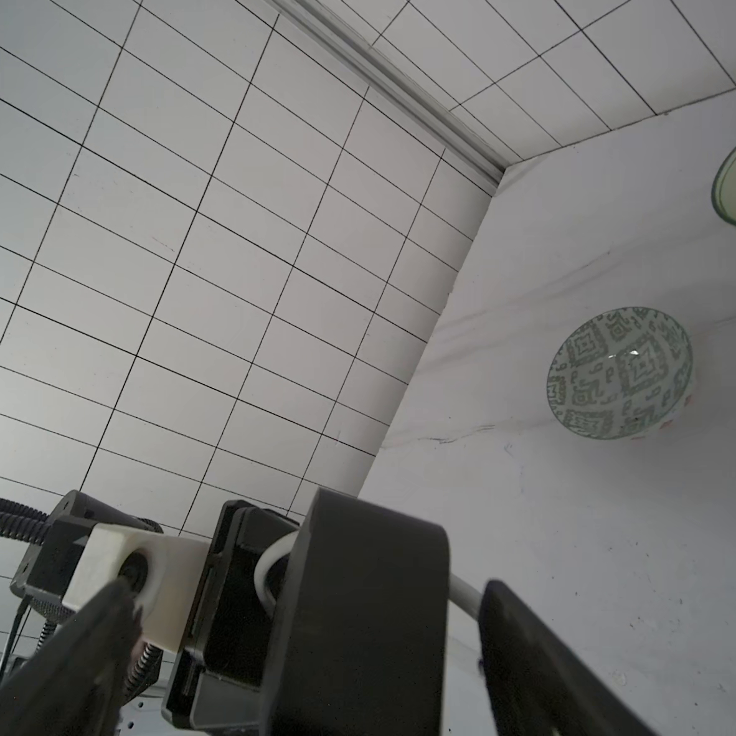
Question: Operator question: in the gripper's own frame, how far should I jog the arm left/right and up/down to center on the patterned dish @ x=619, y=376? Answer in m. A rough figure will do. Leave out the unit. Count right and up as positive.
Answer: +0.30, -0.10

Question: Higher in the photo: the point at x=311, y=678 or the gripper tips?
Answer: the gripper tips

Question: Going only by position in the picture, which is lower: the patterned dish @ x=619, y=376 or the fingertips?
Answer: the fingertips

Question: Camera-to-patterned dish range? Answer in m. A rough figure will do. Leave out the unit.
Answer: 0.40

